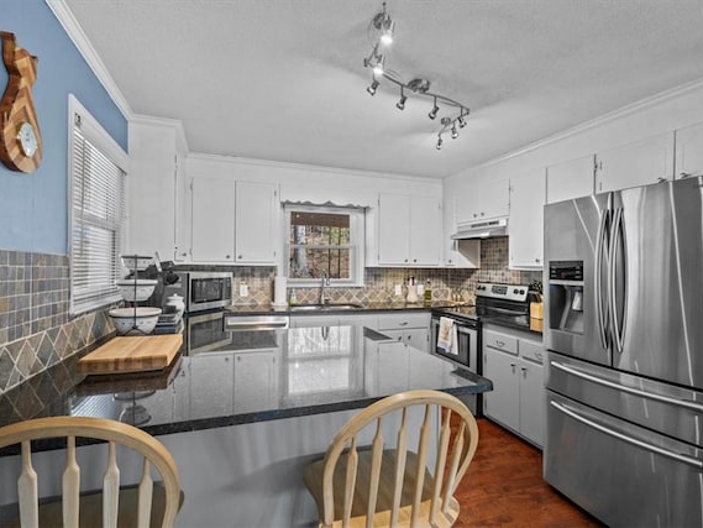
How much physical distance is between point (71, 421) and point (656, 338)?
7.19 ft

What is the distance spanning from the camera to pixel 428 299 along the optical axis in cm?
451

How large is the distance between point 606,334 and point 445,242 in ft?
8.29

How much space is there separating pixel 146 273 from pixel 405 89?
2155 mm

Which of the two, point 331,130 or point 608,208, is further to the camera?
point 331,130

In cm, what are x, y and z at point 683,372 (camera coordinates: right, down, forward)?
(143, 47, 167)

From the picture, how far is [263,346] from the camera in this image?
185cm

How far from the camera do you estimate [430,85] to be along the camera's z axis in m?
2.20

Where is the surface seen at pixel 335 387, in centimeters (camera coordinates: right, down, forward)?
(-5, 39, 124)

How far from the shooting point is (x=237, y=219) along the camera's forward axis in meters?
3.75

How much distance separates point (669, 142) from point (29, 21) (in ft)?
10.2

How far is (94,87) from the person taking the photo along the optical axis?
6.58 ft

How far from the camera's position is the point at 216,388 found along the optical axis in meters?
1.23

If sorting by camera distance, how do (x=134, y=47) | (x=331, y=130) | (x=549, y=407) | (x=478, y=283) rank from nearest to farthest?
(x=134, y=47) < (x=549, y=407) < (x=331, y=130) < (x=478, y=283)

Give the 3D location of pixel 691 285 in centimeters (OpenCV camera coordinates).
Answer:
(145, 9, 165)

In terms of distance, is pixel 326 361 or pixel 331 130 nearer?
pixel 326 361

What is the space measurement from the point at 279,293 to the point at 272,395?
112 inches

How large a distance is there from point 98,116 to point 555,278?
2742 mm

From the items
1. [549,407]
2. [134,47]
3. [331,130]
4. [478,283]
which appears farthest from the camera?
[478,283]

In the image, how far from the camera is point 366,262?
4343 mm

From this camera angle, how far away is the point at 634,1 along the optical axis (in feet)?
4.90

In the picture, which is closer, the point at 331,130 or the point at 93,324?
the point at 93,324

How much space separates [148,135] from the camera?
2.74m
